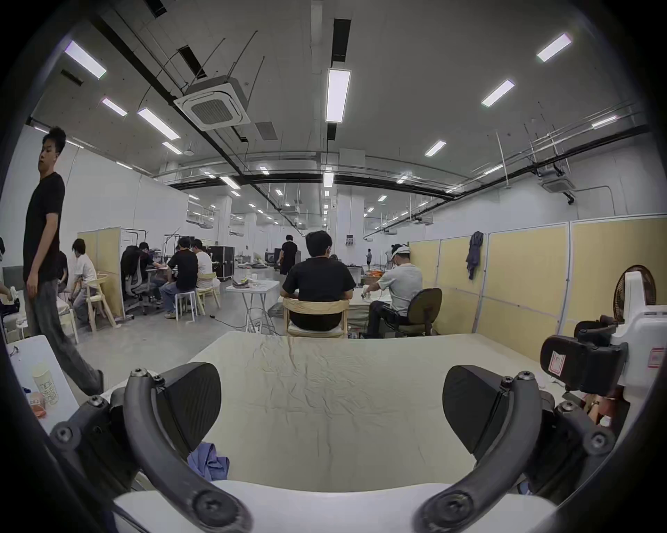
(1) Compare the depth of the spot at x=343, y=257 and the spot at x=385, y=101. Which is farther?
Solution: The spot at x=343, y=257.
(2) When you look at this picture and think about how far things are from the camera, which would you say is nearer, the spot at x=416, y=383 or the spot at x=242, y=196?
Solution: The spot at x=416, y=383.
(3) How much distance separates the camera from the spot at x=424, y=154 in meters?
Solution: About 6.26 meters.
